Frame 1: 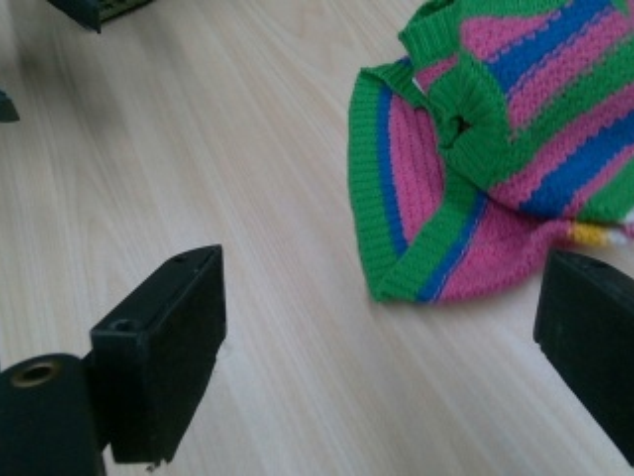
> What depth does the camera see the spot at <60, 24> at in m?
0.349
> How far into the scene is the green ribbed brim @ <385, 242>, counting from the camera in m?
0.213
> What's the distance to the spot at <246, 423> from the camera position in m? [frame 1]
0.195
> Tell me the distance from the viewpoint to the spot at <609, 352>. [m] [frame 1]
0.072
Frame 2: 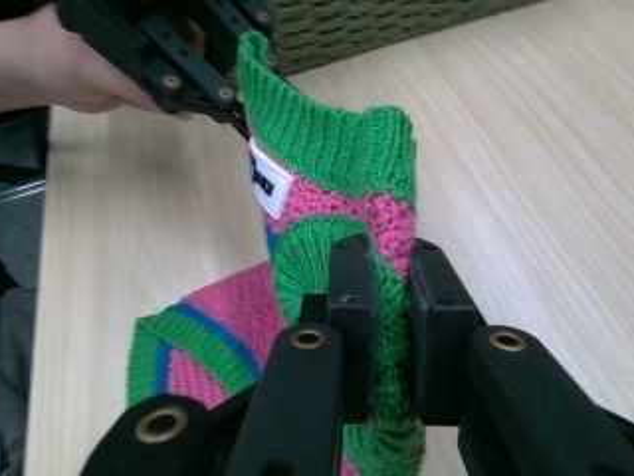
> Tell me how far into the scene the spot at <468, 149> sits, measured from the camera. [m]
0.290
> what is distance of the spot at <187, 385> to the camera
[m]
0.224
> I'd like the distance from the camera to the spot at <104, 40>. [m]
0.180
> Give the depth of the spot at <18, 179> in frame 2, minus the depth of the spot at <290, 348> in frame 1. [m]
1.071
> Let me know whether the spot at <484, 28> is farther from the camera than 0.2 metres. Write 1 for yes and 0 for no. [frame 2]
1
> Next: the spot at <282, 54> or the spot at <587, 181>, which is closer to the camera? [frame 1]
spot at <587, 181>
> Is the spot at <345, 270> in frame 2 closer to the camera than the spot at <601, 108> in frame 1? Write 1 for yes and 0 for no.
1
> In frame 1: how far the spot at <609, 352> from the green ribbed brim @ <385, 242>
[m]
0.143
